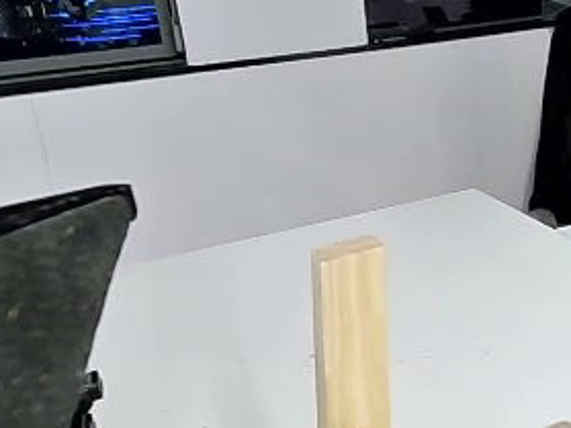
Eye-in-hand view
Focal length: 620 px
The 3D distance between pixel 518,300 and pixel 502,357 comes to 0.11 meters.
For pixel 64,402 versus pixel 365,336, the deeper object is pixel 365,336.
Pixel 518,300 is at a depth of 0.68 meters.
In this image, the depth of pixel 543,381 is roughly 0.54 meters.
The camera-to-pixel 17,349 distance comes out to 0.08 meters.
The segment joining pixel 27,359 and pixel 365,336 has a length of 0.20 meters.
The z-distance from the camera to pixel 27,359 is 0.08 meters.
